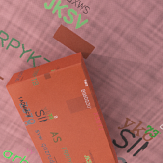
### Where along the depth axis is the spot at column 132, row 72, counting from the camera in centimetres? Round it.
Approx. 17 cm

### Where along the depth axis is the spot at column 118, row 49, counting from the camera in centimetres? Round it.
Approx. 16 cm

### Where along the depth axis is the box at pixel column 65, row 122, counting from the camera in centimetres? Round it.
Approx. 16 cm

### Where along the depth axis is the spot at column 67, row 49, counting from the camera in centimetres? Round it.
Approx. 16 cm

